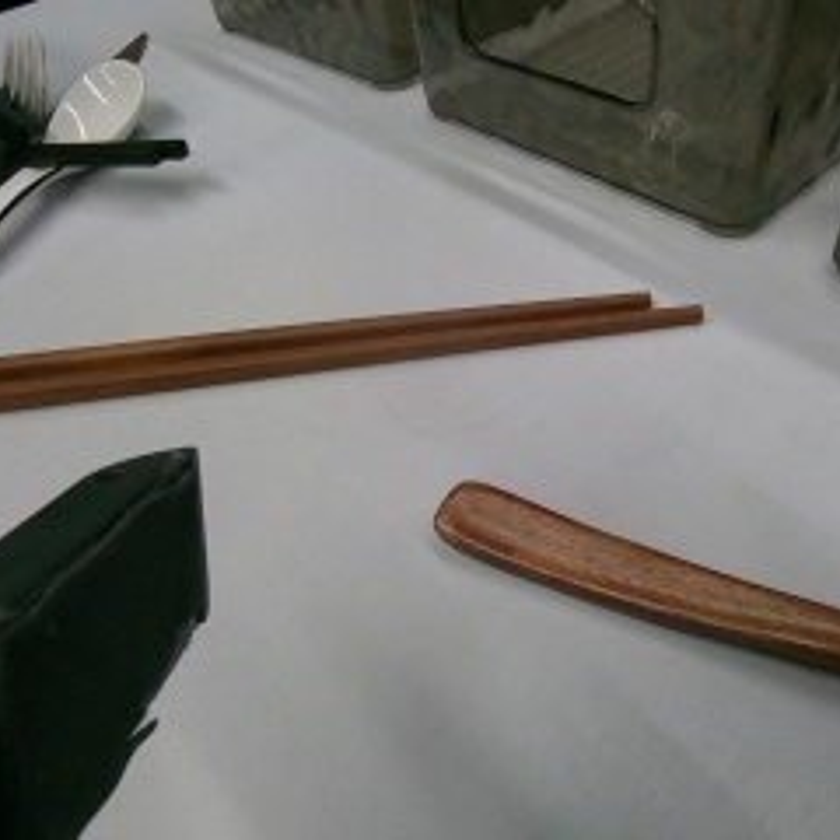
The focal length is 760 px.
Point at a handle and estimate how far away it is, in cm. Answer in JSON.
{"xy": [516, 533], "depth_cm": 16.1}
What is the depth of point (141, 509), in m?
0.070
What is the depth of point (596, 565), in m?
0.154
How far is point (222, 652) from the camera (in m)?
0.158
